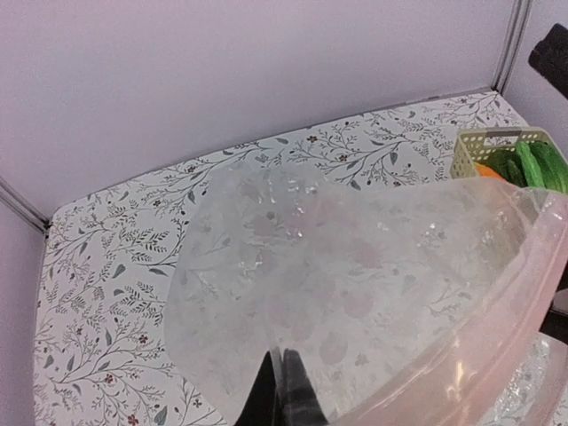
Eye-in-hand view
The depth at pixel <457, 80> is twenty-three inches.
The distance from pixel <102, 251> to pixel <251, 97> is fifteen inches.
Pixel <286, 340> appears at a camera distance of fourteen inches.
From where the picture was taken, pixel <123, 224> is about twenty inches away.
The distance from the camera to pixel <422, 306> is fourteen inches.
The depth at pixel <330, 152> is twenty-one inches.
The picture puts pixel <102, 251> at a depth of nineteen inches.
